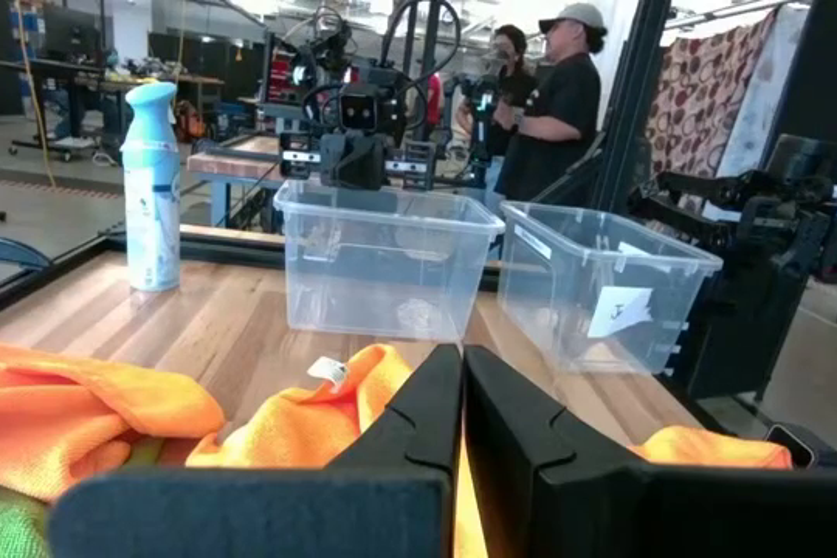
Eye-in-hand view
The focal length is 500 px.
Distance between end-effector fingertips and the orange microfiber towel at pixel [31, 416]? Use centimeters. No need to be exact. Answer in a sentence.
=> The orange microfiber towel at pixel [31, 416] is located 31cm from the end effector's fingertips.
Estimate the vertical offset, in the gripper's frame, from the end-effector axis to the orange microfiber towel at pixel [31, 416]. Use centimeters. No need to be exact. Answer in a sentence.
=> For the arm to point straight at the orange microfiber towel at pixel [31, 416], its up/down shift in the gripper's frame is 12cm down.
